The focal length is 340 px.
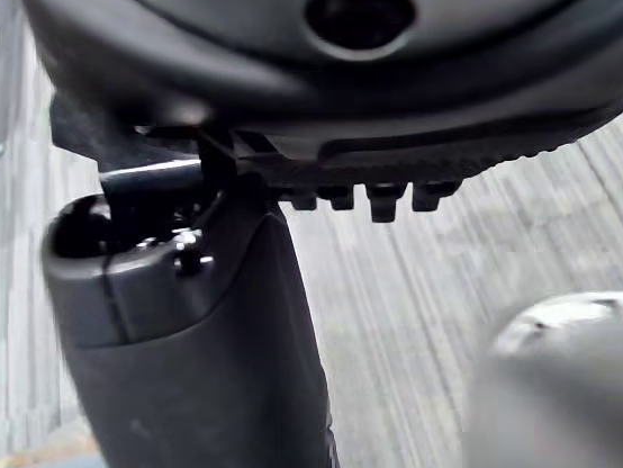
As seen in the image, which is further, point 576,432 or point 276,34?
point 576,432

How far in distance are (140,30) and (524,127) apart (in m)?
0.055

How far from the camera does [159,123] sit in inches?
2.05

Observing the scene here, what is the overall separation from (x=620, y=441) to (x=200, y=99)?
21.1 cm

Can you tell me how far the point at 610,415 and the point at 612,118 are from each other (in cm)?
16.9

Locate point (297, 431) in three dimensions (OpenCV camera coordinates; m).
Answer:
(-0.003, 0.039, 0.067)

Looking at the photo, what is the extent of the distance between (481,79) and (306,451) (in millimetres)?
75

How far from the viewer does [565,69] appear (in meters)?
0.044

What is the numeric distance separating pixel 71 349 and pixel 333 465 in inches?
2.82

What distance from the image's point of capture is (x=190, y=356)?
0.165 feet

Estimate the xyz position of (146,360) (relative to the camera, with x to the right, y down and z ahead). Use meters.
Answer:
(-0.023, 0.018, 0.049)

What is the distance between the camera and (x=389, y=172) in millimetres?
70

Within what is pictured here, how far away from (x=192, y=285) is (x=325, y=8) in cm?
4.3

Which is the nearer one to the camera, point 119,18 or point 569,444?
point 119,18

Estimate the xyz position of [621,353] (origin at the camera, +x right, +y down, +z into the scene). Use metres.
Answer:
(0.167, 0.065, 0.175)

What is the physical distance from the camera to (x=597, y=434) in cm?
15.1

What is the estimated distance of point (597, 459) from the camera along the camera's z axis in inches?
5.72

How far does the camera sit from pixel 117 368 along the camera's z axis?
48 mm

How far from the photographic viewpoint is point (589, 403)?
6.52 inches

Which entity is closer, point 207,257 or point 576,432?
point 207,257

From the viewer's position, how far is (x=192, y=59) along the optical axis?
4.8 centimetres
